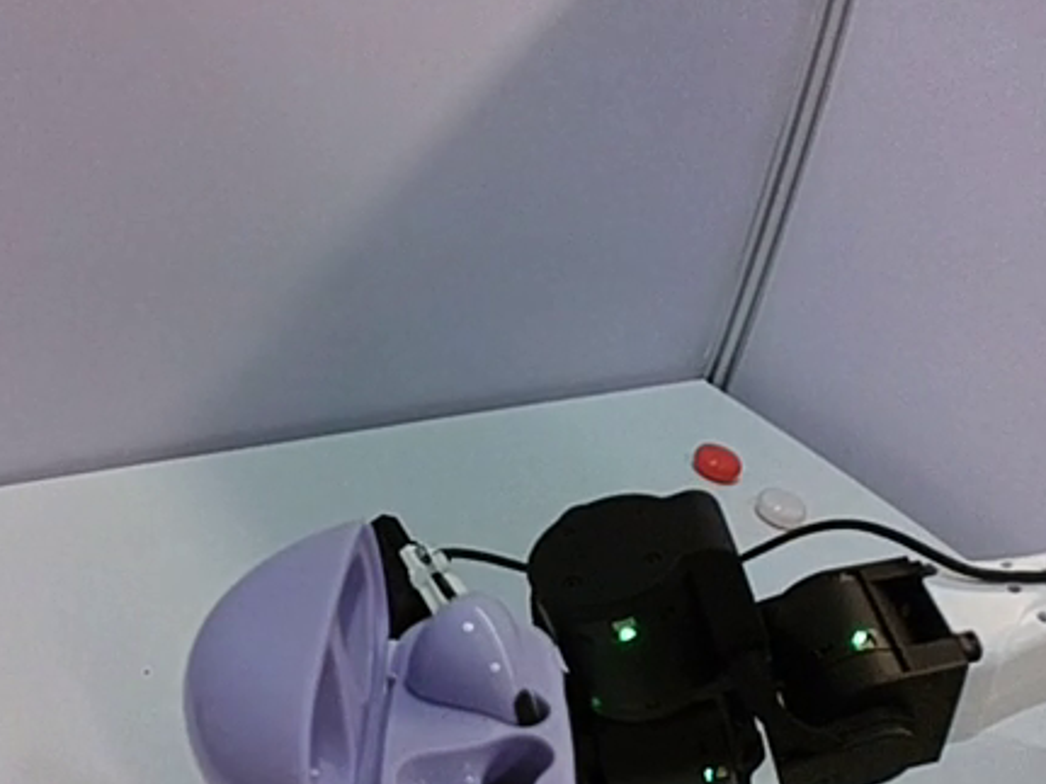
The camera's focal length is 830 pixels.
Prompt: Does moving the lilac charging case at (x=321, y=756) to the image centre require decreasing its x-coordinate?
Response: no

Prompt: If a label said the seated lilac earbud at (x=474, y=654) is longer than the lilac charging case at (x=321, y=756), would the label be inaccurate?
Response: yes

